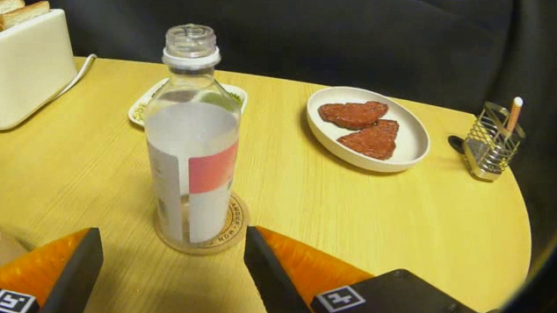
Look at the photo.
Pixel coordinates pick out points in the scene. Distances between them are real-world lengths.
Based on this photo, what's the distance between the point at <114, 200> and the point at <159, 309>? Reply in plain English. Answer: The distance from the point at <114, 200> to the point at <159, 309> is 5 inches.
Based on this photo, what's the distance between the coaster located at <233, 229> and the bottle located at <192, 141>? Reply in plain English. Answer: The distance from the coaster located at <233, 229> to the bottle located at <192, 141> is 5 inches.
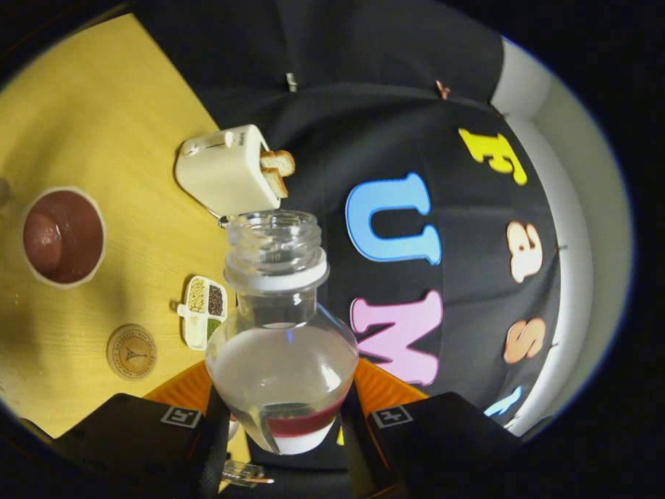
Based on this photo, what's the distance between the table located at <108, 128> and the point at <140, 190>? Reply in plain English. Answer: The distance from the table located at <108, 128> to the point at <140, 190> is 5 inches.
Based on this photo, what's the distance between the point at <164, 344> and the bottle located at <284, 324>? Reply in plain English. Answer: The distance from the point at <164, 344> to the bottle located at <284, 324> is 12 inches.
